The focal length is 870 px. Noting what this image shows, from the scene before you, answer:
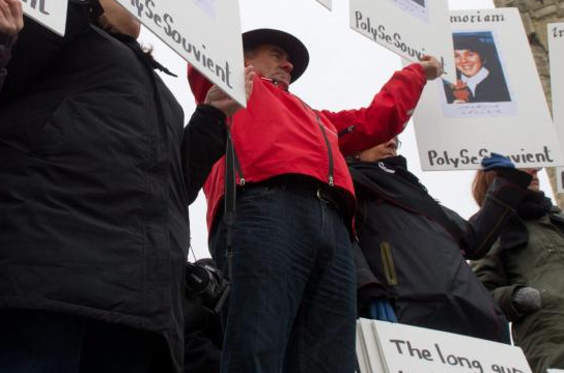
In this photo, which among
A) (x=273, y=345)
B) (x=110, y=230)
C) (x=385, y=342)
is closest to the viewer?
(x=110, y=230)

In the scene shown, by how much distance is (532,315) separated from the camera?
3.97 meters

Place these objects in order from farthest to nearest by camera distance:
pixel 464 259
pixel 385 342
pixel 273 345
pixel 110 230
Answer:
pixel 464 259, pixel 385 342, pixel 273 345, pixel 110 230

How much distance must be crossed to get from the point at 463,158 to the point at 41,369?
3.07 metres

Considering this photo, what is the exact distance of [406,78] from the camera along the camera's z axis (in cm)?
383

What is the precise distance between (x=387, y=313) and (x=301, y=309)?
2.56 ft

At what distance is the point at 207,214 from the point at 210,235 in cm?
11

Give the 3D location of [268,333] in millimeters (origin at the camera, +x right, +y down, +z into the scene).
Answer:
(-41, 405, 2458)

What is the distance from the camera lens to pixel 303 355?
2.64m

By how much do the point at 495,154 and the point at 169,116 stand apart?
8.32 ft

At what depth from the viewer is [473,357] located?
3.19 metres

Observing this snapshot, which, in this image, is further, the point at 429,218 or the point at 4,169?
the point at 429,218

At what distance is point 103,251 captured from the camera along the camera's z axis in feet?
6.25

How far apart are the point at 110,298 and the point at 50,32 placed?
786mm

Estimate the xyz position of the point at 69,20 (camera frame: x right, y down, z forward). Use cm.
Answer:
(-59, -46, 236)

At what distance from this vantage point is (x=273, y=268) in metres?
2.56

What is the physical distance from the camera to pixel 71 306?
5.89 ft

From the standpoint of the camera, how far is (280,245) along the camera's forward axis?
2612 millimetres

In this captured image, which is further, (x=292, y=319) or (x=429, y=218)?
(x=429, y=218)

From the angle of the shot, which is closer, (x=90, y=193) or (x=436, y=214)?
(x=90, y=193)

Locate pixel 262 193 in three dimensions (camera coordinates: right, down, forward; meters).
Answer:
(-0.06, 0.02, 2.77)

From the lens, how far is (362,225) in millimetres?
3626

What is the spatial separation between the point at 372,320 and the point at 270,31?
4.05 feet
